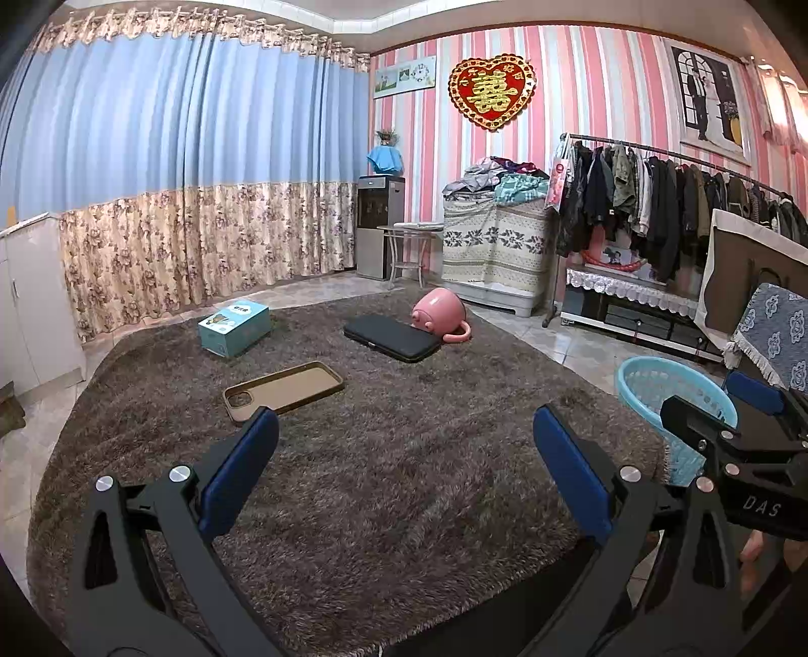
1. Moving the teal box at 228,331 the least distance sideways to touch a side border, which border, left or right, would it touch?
Left
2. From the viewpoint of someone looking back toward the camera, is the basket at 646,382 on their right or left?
Left
